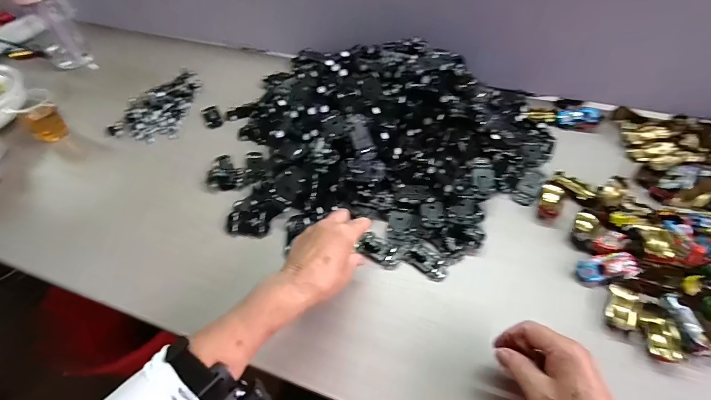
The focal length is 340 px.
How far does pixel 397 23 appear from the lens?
4.398ft

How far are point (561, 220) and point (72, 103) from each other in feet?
2.949

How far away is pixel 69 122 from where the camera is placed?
0.661 m

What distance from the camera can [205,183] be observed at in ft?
1.758

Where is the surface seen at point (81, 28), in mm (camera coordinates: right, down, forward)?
(-640, -401, 793)

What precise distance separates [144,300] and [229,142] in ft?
0.950

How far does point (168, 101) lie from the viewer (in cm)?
66.1

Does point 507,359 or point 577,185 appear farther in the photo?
point 577,185

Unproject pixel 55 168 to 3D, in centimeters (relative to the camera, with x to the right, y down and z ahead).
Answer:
(-52.7, -5.5, 59.4)

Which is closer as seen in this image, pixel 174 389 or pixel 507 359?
pixel 174 389

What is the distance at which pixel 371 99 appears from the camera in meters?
0.518

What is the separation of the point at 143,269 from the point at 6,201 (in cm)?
27.0

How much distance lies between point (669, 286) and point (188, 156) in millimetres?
697

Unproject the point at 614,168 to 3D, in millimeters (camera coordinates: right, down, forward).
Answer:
(396, -48, 519)

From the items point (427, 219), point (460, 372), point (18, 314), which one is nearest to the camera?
point (460, 372)

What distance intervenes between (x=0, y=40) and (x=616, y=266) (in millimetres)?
1339

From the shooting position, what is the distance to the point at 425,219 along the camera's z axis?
46.2 centimetres

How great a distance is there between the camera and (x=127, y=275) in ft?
1.619

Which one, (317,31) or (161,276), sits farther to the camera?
(317,31)

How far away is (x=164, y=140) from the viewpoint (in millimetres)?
614

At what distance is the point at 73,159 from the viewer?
0.616 metres

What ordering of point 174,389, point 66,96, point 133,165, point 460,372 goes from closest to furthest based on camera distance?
point 174,389 < point 460,372 < point 133,165 < point 66,96

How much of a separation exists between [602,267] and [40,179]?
2.831 ft
